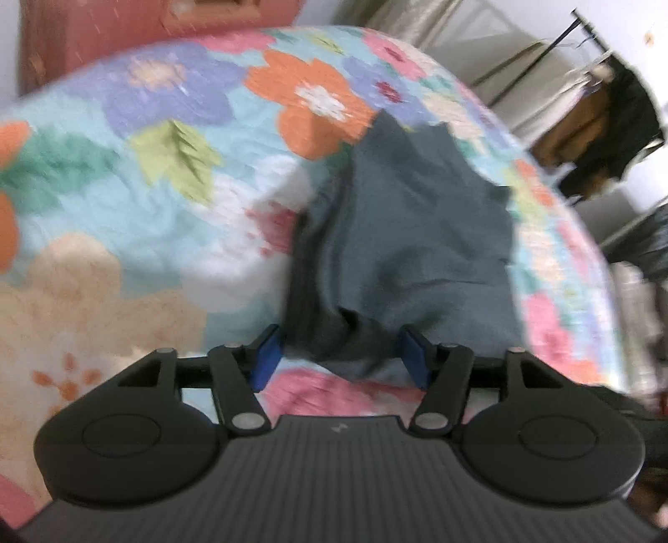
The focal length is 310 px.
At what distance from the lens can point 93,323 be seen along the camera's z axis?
0.121 m

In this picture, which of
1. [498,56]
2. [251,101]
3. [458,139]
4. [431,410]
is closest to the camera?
[431,410]

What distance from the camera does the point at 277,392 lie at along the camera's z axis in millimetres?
158

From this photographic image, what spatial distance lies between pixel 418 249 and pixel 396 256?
0.025 meters

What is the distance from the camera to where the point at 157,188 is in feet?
0.554

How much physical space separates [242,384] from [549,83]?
1.217m

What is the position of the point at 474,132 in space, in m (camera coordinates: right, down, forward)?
(0.273, -0.254, 0.543)

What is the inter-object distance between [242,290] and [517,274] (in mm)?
338

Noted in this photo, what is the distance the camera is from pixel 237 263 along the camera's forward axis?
0.182m

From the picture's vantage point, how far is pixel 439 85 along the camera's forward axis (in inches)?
23.07

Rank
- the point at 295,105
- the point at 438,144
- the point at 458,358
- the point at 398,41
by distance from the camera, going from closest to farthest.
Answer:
the point at 458,358 → the point at 295,105 → the point at 438,144 → the point at 398,41

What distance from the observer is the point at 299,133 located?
0.261 meters

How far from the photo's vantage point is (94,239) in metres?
0.137

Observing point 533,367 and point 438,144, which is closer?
point 533,367

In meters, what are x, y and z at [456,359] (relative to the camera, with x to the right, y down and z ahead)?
(0.037, 0.030, 0.088)

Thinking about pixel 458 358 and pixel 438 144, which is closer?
pixel 458 358

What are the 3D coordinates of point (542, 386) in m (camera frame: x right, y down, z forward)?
(0.060, 0.037, 0.072)

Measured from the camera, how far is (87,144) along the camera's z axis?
146 mm

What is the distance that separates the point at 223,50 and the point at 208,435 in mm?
338

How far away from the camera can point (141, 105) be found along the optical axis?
17.9 centimetres

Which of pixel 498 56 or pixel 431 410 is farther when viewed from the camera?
pixel 498 56

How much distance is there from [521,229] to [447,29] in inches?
48.10

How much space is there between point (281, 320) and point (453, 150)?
34.0 cm
